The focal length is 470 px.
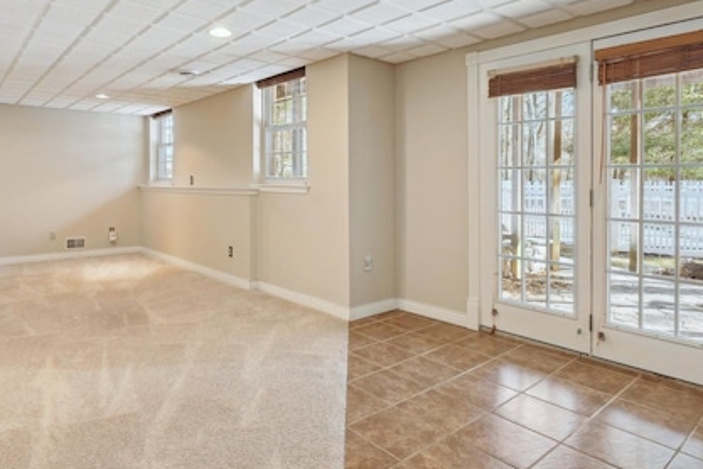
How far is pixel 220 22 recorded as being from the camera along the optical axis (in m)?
3.20

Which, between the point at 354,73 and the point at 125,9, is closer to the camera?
the point at 125,9

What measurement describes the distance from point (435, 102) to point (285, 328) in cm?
234

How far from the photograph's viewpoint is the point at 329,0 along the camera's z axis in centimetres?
288

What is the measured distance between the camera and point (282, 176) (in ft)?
17.2

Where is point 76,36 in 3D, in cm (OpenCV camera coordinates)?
(-214, -154, 337)

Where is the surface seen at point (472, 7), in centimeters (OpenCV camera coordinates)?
(78, -149, 311)

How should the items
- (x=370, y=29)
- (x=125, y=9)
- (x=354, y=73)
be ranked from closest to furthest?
(x=125, y=9) → (x=370, y=29) → (x=354, y=73)

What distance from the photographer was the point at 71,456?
2006 millimetres

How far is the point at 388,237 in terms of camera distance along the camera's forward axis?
4566 mm

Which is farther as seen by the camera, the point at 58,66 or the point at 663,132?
the point at 58,66

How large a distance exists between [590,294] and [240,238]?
3502 millimetres

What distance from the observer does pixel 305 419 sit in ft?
8.15

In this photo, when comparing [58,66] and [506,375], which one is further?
[58,66]

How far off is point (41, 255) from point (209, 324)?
4437 millimetres

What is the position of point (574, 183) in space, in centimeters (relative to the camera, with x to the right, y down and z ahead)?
(153, -38, 351)

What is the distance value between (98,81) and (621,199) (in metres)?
5.10

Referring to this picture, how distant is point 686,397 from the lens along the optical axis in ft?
9.79

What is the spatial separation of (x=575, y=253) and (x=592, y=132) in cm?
84

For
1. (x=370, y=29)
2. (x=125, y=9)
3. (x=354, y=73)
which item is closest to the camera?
(x=125, y=9)

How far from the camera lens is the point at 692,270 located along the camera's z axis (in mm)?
3105

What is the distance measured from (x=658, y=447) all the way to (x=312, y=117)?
3415mm

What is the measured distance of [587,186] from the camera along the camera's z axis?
3441mm
